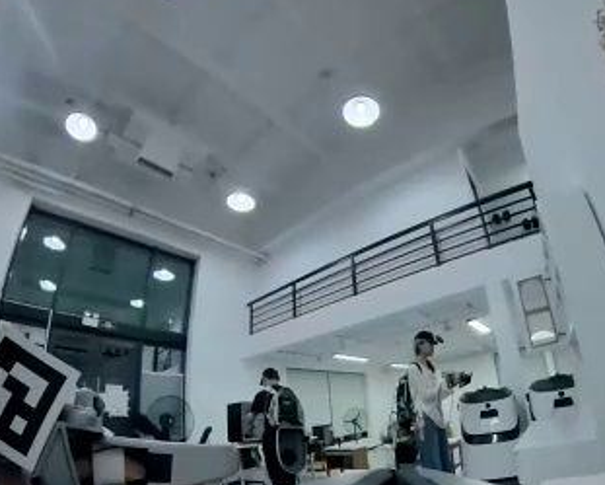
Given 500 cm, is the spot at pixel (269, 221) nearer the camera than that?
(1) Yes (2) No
(2) No
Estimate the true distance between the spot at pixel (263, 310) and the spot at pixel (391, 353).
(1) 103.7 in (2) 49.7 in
(1) 103.7 in
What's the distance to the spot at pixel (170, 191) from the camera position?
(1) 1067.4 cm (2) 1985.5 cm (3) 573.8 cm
(3) 573.8 cm
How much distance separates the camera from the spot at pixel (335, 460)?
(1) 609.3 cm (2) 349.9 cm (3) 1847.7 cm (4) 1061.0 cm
(2) 349.9 cm
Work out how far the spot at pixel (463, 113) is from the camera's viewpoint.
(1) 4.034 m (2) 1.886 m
(1) 4.034 m
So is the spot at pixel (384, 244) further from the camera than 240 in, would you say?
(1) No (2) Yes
(1) No
